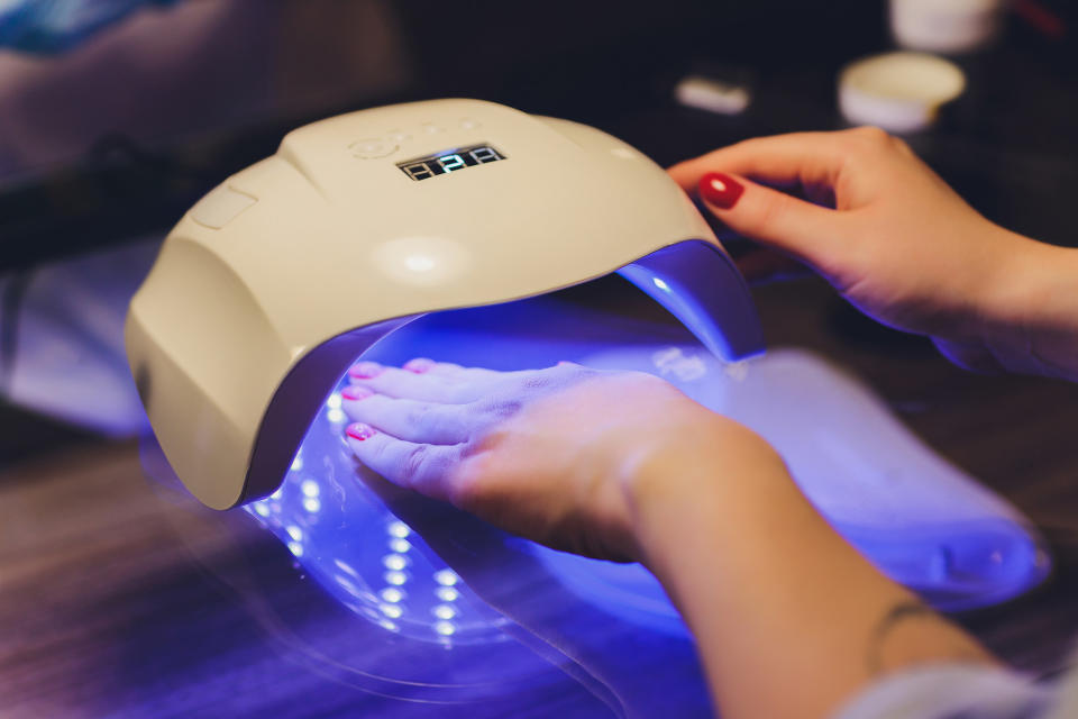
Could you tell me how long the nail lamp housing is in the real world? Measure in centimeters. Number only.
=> 20.5
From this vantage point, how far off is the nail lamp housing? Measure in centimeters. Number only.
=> 44.3
